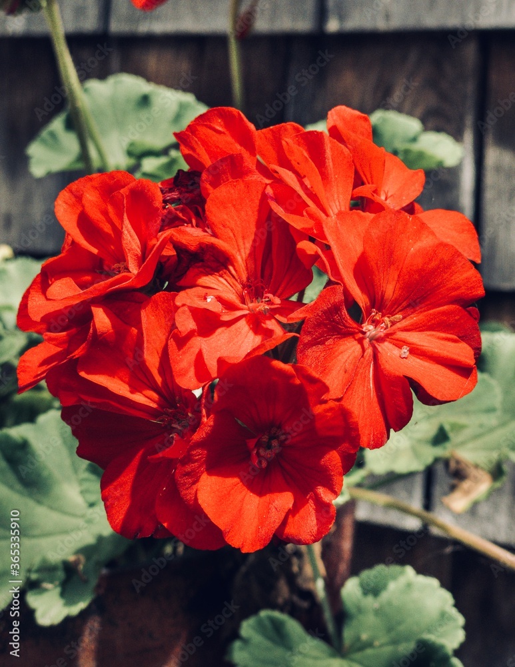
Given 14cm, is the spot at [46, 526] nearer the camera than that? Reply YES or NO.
NO.
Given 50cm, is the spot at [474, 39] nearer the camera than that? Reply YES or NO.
YES.
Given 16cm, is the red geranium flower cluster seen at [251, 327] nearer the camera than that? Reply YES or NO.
NO.
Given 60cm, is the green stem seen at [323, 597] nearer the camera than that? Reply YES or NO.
YES.
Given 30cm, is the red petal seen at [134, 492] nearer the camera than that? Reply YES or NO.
YES.
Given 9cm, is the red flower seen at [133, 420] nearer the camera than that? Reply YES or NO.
NO.
